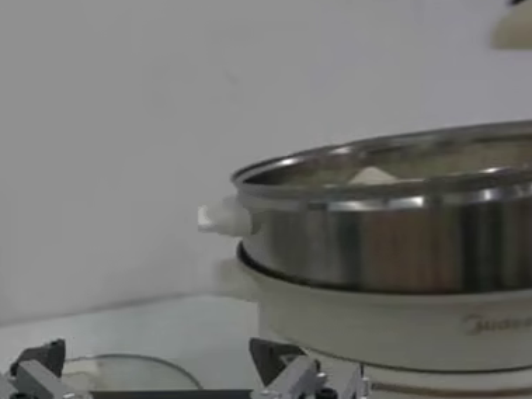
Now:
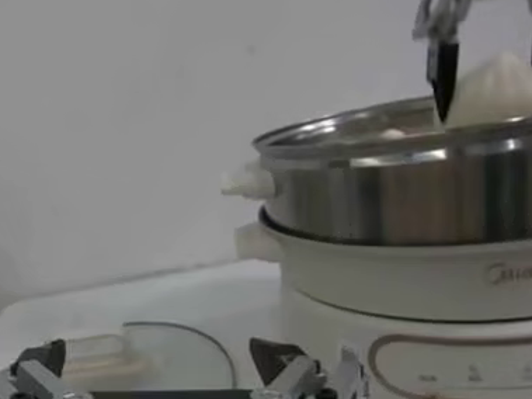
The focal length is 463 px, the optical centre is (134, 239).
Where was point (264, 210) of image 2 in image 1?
[242, 246]
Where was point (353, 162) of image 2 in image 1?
[331, 205]
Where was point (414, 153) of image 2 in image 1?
[392, 200]
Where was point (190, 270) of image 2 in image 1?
[169, 300]
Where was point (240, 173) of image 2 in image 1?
[217, 208]
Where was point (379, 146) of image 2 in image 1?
[358, 191]
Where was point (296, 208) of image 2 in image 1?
[274, 248]
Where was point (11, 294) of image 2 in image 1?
out of view
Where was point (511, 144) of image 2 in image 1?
[488, 194]
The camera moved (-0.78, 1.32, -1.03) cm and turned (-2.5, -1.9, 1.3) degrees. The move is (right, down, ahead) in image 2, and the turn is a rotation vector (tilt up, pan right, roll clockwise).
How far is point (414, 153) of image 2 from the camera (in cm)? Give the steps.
Match in image 1: (392, 200)
Lens distortion: small
Corrected for the turn = (392, 200) rotated by (2.5, 1.9, -1.3) degrees = (413, 172)
Shift in y = 172 - 153 = 19 px
Pixels from centre = 172 - 239 = -67 px
Depth = (focal length * move down - pixels from centre * move ahead) / shift = (463 * 1.32 - (-67) * (-1.03)) / 19 = (611.16 - 69.01) / 19 = 542.15 / 19 = 28.5 cm
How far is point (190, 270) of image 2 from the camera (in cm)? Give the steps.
Match in image 1: (169, 300)
Lens distortion: small
Corrected for the turn = (169, 300) rotated by (2.5, 1.9, -1.3) degrees = (185, 279)
Shift in y = 279 - 270 = 9 px, too small to triangulate
Depth ≈ 77.4 cm
